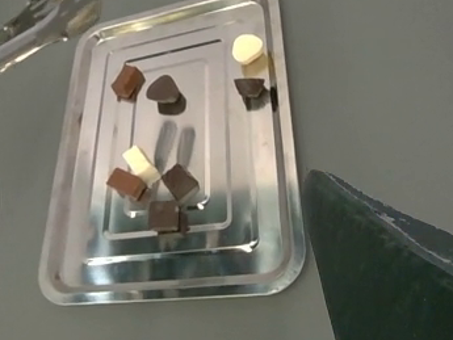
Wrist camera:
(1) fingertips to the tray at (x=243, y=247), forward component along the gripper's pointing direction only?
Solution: 116 mm
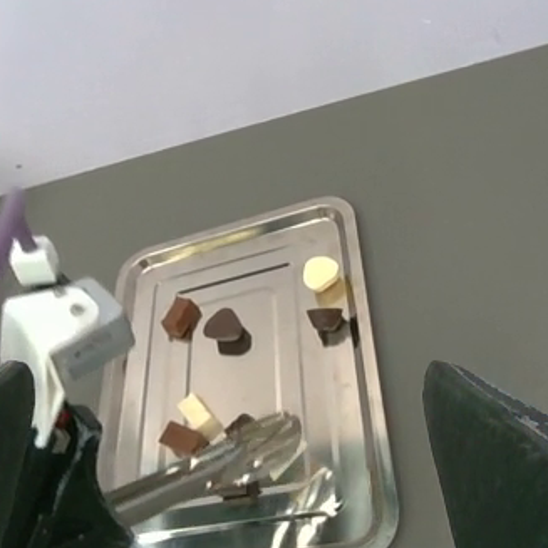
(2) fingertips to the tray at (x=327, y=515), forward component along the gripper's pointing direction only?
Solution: 97 mm
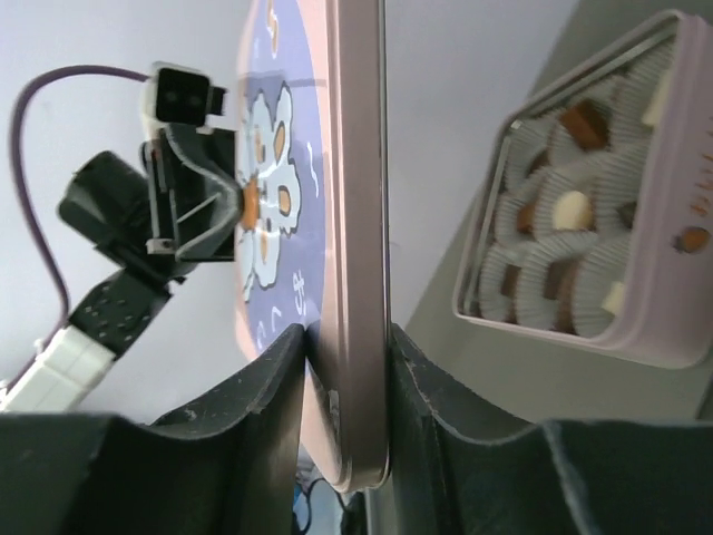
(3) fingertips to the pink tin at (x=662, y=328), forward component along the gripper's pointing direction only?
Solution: 41 mm
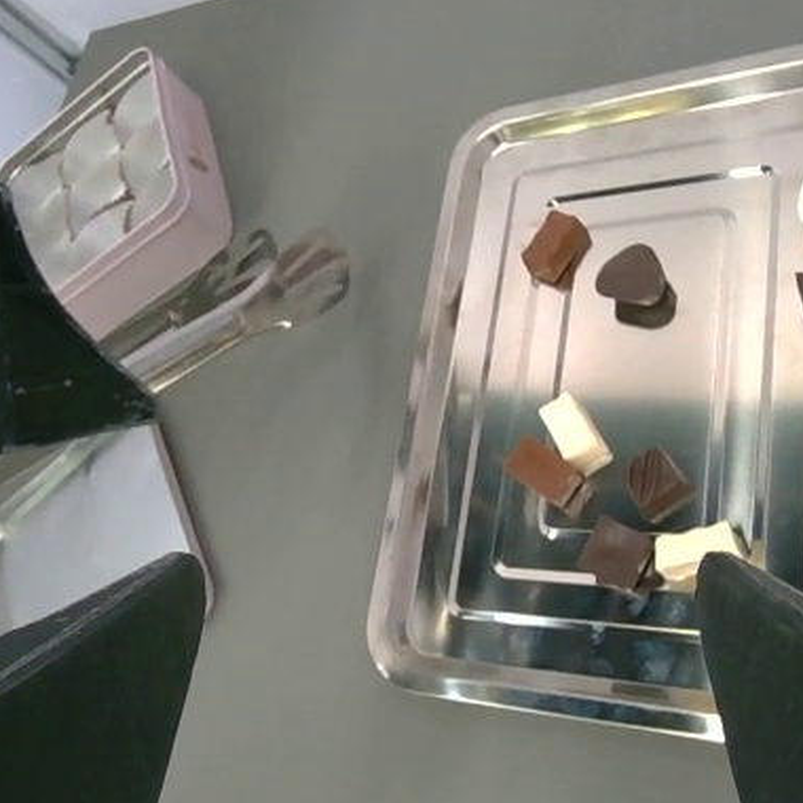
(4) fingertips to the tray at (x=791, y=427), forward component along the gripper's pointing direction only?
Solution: 173 mm
